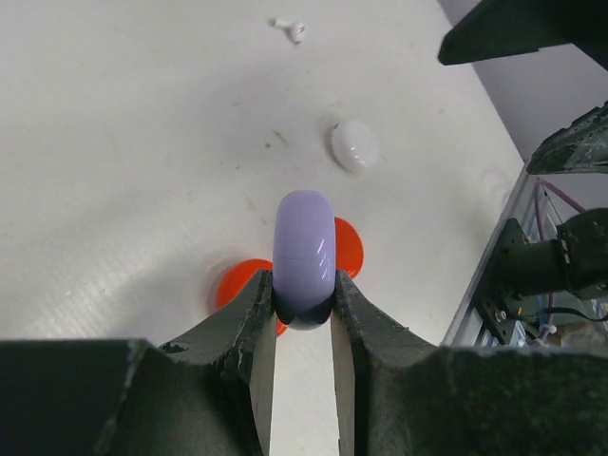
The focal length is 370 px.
Input: real length of the lilac charging case?
Output: It's 44mm long.
Input: How wide do my fingers need to spread to hold the lilac charging case?
Output: Something like 19mm.
Input: Which one is more distant from the lens: the red disc near (x=237, y=275) or the lilac charging case?
Output: The farther one is the red disc.
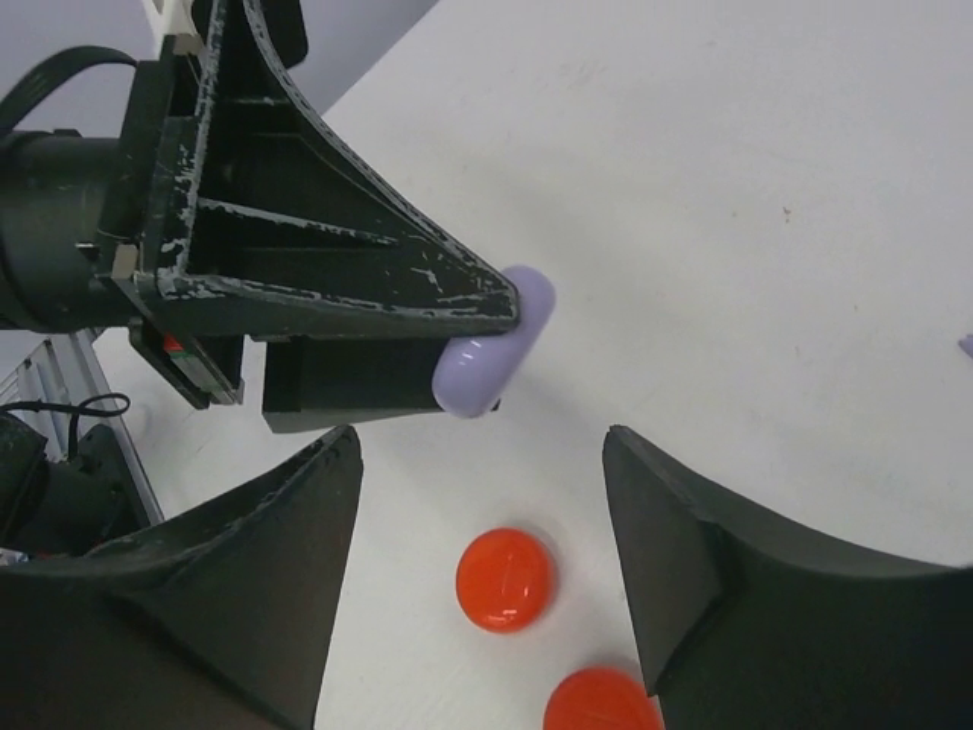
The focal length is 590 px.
Input: How wide do my fingers need to spread to hold the red disc near (x=505, y=574)?
Output: Something like 48mm.
Input: Which one is more distant from the lens: the red disc near (x=505, y=574) or the lilac earbud near (x=478, y=365)?
Output: The farther one is the red disc.
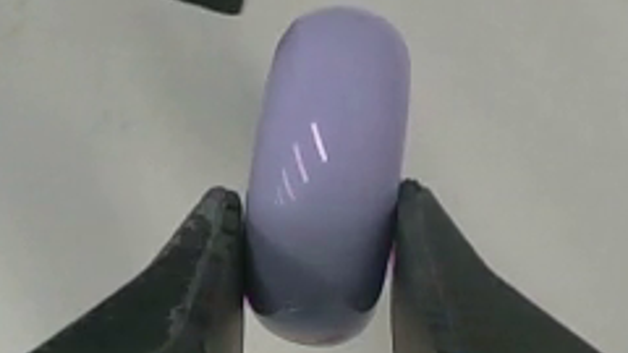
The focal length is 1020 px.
Input: How wide do my fingers need to spread to hold the lilac earbud?
Output: Something like 19mm.
